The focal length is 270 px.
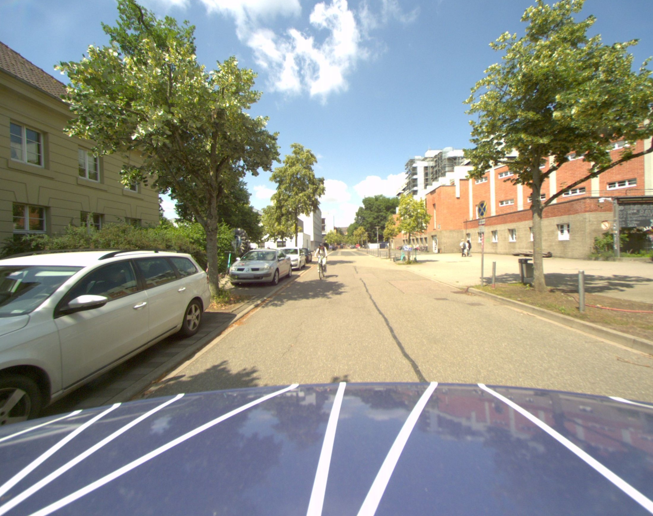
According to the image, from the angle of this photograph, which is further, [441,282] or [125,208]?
[125,208]

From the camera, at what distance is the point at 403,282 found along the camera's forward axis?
1224 centimetres

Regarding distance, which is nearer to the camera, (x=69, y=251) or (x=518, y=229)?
(x=69, y=251)

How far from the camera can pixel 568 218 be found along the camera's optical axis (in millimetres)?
18154

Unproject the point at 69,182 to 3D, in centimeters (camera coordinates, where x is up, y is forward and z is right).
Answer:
(346, 1298, -1159)

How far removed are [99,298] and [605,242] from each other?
23507 millimetres

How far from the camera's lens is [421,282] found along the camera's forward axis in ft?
39.8

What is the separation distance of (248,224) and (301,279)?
17.4 m

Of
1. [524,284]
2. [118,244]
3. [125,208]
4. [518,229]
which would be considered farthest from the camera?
[518,229]

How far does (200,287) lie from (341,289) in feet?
19.9

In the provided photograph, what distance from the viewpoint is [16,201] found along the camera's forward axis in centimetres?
1098

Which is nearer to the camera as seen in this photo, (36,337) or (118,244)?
(36,337)

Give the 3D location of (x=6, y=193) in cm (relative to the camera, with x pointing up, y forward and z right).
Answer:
(241, 1069, -1171)

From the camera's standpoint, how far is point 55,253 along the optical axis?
8.67m

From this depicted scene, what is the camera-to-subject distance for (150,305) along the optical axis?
381 cm

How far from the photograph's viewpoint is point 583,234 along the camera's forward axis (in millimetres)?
16968

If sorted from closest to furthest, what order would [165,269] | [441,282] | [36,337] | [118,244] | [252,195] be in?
[36,337] < [165,269] < [118,244] < [441,282] < [252,195]

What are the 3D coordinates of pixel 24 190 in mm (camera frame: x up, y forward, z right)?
(2640, 11230, -11676)

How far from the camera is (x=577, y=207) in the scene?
1728 cm

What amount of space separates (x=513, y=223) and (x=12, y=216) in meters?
32.4

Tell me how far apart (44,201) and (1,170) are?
1.64 m

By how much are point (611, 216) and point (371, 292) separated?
737 inches

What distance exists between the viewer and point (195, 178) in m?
7.39
